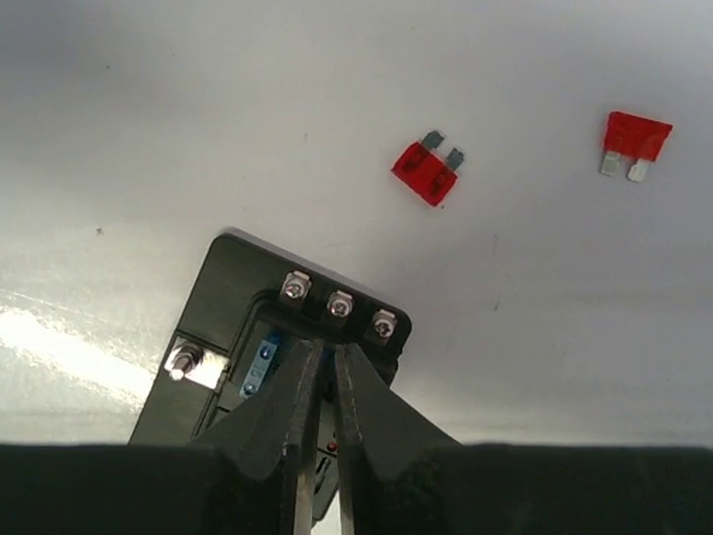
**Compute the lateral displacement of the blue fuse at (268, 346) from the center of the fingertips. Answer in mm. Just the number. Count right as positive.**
-15

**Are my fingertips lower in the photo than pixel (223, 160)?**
yes

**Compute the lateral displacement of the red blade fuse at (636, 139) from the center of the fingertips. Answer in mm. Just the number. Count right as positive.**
+101

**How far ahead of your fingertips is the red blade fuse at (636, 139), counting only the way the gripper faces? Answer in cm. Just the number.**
6.7

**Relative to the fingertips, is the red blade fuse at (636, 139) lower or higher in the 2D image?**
higher

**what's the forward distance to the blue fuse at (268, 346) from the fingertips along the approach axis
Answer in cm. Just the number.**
1.3

